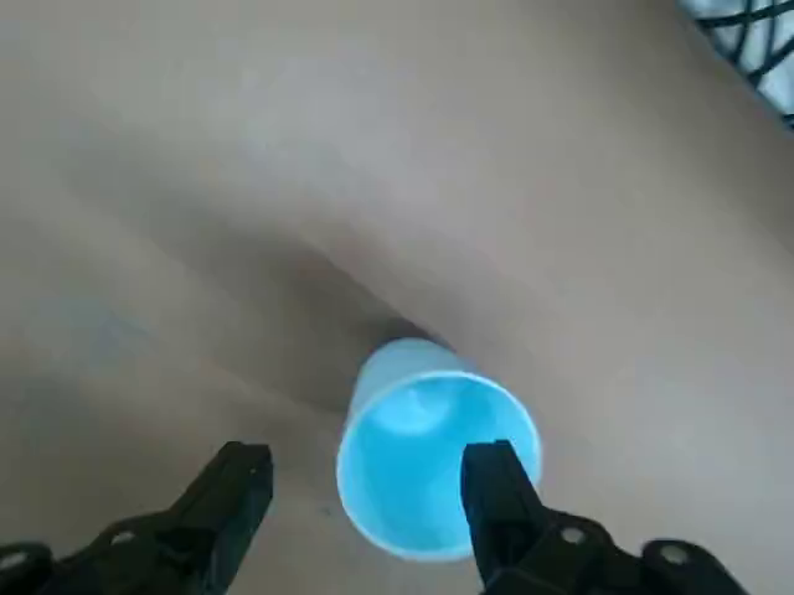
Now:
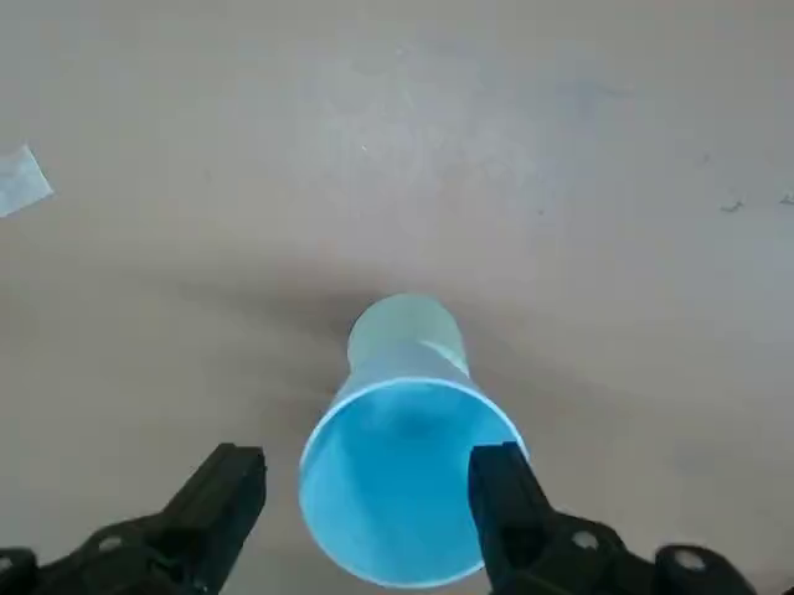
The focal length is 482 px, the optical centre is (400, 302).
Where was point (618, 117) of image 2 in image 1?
[142, 362]
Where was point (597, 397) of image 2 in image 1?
out of view
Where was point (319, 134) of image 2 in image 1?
out of view
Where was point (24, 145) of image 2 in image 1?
out of view
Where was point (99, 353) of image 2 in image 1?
out of view
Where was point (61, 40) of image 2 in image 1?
out of view
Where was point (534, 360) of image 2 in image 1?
out of view
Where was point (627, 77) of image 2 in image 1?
[163, 322]
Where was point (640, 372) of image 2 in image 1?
out of view
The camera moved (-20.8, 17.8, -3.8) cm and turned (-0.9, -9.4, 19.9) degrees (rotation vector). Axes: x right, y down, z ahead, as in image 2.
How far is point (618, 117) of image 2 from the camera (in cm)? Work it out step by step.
Match in image 1: (142, 362)
Lens distortion: small
With the camera's turn undone = (142, 362) rotated by (0.9, 9.4, -19.9) degrees = (267, 416)
Shift in x = 267 - 618 = -351 px
Pixels from centre = 267 - 400 = -133 px
Depth = (focal length * move right - pixels from centre * move ahead) / shift = (482 * (-20.8) - (-133) * (-3.8)) / (-351) = (-10025.6 - 505.4) / (-351) = -10531 / (-351) = 30.0 cm
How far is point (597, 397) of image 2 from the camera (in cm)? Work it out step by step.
Match in image 1: out of view, so can't triangulate
Estimated depth ≈ 33.1 cm
